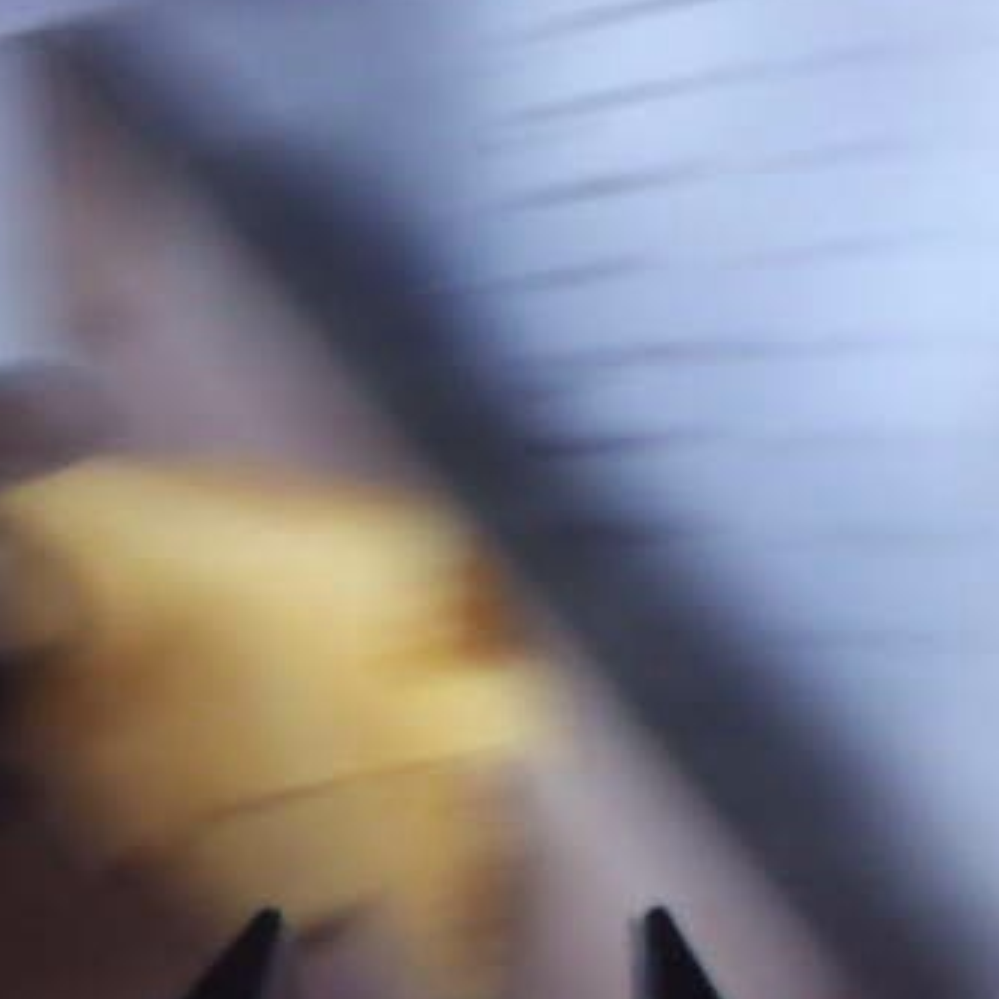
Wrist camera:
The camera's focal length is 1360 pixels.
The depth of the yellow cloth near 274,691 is 166 millimetres.
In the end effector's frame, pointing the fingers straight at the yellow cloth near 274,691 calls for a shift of 31 millimetres to the left and 37 millimetres down.
